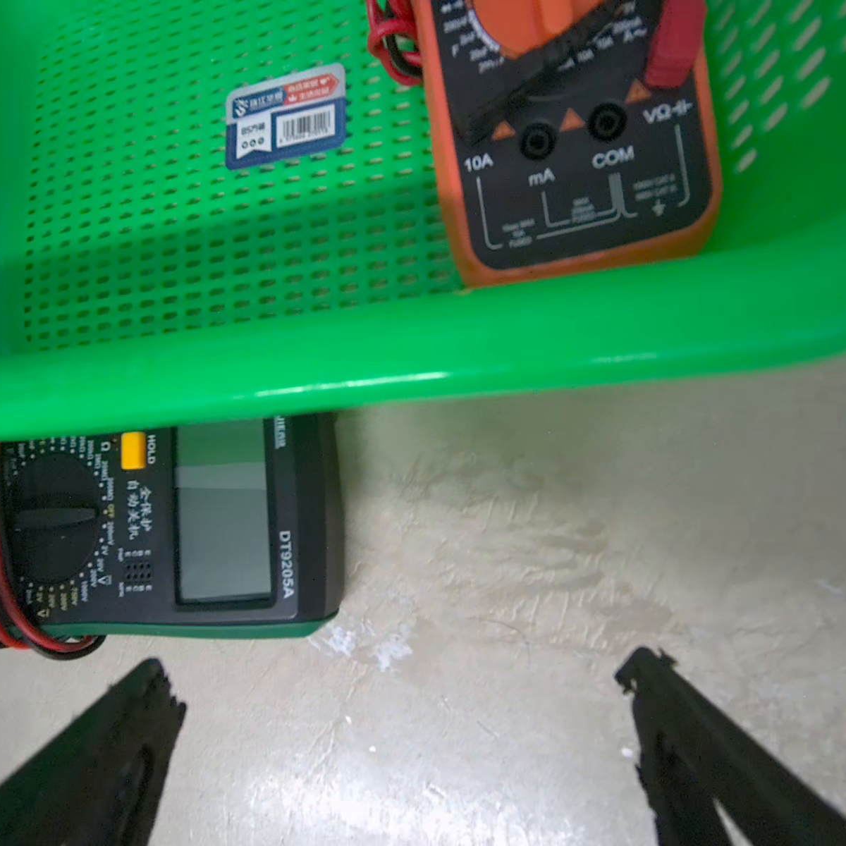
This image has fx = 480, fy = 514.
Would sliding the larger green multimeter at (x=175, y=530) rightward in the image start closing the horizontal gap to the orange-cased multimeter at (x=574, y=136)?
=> yes
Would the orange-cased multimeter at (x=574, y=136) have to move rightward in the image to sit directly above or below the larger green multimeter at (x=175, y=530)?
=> no
